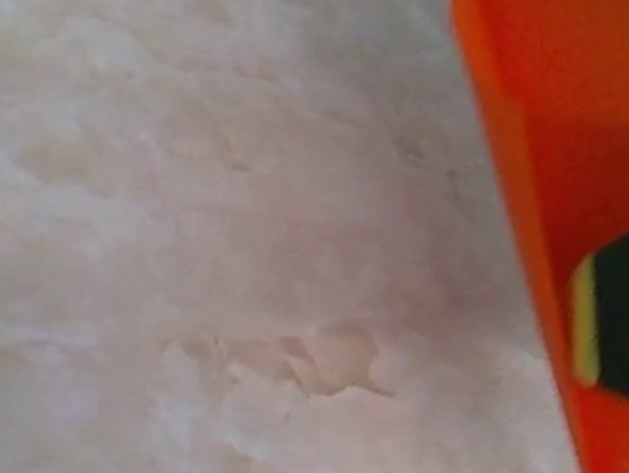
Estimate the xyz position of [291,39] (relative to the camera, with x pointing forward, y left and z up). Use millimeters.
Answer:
(373, 10, 79)

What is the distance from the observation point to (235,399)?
279mm

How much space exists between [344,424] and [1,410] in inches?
4.52

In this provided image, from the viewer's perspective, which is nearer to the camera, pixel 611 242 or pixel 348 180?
pixel 611 242

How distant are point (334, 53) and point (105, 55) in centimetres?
10.5

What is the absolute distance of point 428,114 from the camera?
0.40 metres

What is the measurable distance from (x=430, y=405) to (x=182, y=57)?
0.15 m

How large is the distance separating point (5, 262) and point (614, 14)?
0.631ft

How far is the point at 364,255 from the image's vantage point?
33.8 cm

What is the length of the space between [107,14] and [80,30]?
1.5cm

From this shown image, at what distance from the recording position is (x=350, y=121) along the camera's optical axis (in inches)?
14.51

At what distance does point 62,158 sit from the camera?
0.29 m

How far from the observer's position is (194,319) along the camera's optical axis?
0.28 meters

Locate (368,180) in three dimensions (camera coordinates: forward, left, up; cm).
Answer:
(35.8, -2.0, 2.1)

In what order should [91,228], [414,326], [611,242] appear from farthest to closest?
[414,326], [91,228], [611,242]

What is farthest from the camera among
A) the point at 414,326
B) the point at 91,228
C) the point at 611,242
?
the point at 414,326

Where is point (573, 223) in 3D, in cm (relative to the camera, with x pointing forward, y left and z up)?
(27.6, -7.3, 0.3)

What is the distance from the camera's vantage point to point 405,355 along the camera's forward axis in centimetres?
32.6

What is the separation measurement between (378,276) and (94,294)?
112mm

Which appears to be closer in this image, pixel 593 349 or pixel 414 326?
pixel 593 349

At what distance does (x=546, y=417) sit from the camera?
34.9cm

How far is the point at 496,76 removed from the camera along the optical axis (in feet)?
0.97

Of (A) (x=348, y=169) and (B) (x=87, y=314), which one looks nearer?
(B) (x=87, y=314)
